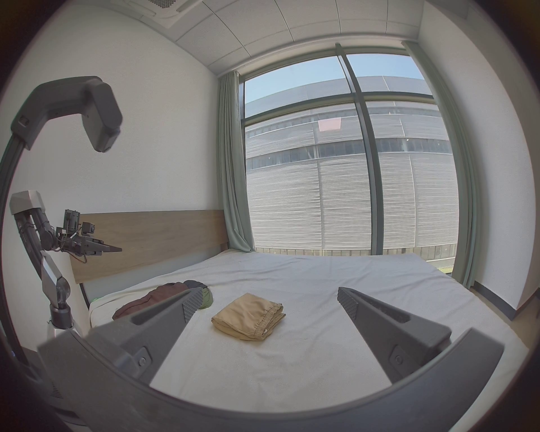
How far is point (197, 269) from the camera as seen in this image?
1.04m

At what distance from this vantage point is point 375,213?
3.812ft

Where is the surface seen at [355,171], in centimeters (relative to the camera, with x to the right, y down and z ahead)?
(88.2, -45.9, 132.1)

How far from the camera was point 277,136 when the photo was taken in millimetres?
1606

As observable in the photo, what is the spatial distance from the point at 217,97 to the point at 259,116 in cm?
78.5

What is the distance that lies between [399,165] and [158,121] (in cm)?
230.2

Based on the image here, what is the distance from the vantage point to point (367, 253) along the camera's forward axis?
1290 mm

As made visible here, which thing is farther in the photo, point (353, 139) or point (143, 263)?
point (353, 139)

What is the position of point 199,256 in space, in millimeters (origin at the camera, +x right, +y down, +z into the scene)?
(-685, 397, 1321)

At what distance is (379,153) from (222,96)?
6.871 feet

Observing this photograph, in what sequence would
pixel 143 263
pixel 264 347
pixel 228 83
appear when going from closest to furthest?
pixel 264 347, pixel 143 263, pixel 228 83

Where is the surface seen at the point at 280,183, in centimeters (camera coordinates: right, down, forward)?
(12.5, -36.4, 160.5)

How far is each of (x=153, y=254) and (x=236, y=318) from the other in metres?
0.86

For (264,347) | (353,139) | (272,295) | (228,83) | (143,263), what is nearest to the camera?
(264,347)

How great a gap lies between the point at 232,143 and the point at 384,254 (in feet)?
6.55

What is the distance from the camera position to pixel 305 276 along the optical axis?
0.92m

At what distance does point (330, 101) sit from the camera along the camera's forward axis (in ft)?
4.26

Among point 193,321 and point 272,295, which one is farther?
point 272,295

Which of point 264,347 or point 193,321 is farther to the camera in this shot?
point 193,321

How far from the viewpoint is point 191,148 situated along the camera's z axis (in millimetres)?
1342

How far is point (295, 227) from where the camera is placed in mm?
1548

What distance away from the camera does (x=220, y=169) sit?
1629 millimetres

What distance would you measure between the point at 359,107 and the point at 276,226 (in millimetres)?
1581
